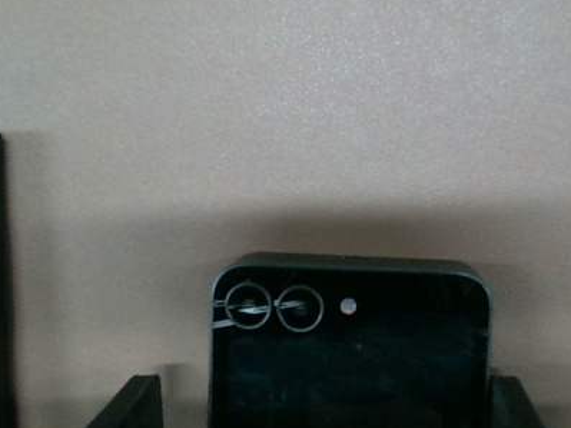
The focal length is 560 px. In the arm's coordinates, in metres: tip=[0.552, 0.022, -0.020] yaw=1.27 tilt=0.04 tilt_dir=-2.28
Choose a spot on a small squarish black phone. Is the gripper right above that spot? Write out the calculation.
Small squarish black phone: at (348, 404)
Spot straight below the gripper: (326, 389)
Error right in the picture ≈ 0.008 m
Error up in the picture ≈ 0.009 m (measured in the arm's xy plane; from this camera angle, the point appears below the landing spot)
Picture right, in the arm's axes = (cos(yaw), sin(yaw)) = (cos(1.27), sin(1.27)) = (0.296, 0.955)
Picture up, in the arm's axes = (-sin(yaw), cos(yaw)) = (-0.955, 0.296)
Move = error right × picture right + error up × picture up = 0.008 × (0.296, 0.955) + 0.009 × (-0.955, 0.296) = (-0.006, 0.010) m
New position = tip + move = (0.552, 0.022) + (-0.006, 0.010) = (0.546, 0.032) m
Distance to move = √((-0.006)² + 0.010²) = 0.012 m
Lined up (within 0.02 m)? 0.012 < 0.02, so yes
